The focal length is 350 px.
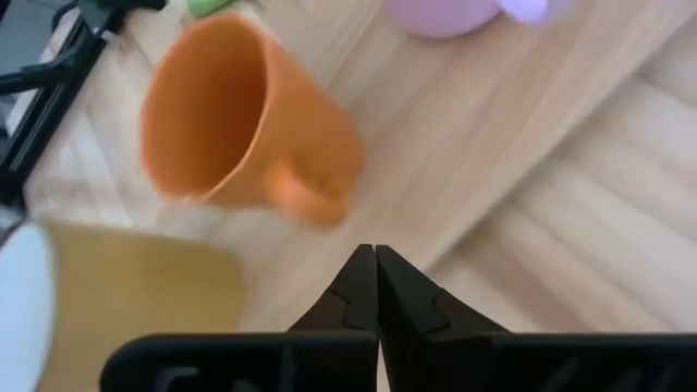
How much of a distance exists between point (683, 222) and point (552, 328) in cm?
8.3

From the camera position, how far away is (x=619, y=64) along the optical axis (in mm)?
155

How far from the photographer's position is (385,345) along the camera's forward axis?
0.086 metres

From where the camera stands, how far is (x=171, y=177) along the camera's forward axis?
0.571ft

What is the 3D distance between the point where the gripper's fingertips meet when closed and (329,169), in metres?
0.086

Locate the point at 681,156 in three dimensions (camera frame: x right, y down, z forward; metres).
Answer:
(0.171, -0.021, 0.179)

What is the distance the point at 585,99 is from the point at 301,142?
0.131 metres

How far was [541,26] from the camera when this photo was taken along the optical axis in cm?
17.4

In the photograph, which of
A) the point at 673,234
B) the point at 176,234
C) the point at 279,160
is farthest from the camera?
the point at 176,234

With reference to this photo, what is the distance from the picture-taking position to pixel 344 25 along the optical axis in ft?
0.786

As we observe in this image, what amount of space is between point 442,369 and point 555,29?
18.3 centimetres

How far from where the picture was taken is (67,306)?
15.1 cm

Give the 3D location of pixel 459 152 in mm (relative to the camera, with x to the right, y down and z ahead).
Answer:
(58, -24, 183)

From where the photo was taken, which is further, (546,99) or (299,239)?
(299,239)

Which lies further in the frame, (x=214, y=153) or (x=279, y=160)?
(x=214, y=153)

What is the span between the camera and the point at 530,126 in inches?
6.61

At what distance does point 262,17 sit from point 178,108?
220 mm

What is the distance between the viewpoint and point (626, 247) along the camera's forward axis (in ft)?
0.601

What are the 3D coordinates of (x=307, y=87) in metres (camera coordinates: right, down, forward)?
(-0.018, -0.051, 0.163)

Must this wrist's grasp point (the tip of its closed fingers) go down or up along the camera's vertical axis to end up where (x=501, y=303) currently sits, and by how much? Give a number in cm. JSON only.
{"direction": "down", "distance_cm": 4.4}

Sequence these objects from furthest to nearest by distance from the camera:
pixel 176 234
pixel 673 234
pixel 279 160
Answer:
pixel 176 234
pixel 673 234
pixel 279 160

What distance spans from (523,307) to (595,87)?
122 mm

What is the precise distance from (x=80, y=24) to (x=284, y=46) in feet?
1.330

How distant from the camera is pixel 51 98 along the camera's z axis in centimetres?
53.7

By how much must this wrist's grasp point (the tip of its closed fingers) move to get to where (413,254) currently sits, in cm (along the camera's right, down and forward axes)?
(2.4, 1.1, 7.7)

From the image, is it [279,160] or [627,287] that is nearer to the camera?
[279,160]

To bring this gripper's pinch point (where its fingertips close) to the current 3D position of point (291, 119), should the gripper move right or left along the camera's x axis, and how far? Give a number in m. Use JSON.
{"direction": "left", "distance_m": 0.034}
